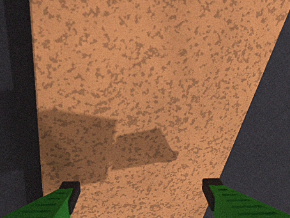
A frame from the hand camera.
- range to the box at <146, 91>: 0.125 m
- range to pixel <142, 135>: 0.140 m
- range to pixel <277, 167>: 0.255 m
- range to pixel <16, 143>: 0.148 m
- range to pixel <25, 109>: 0.138 m
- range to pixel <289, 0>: 0.123 m
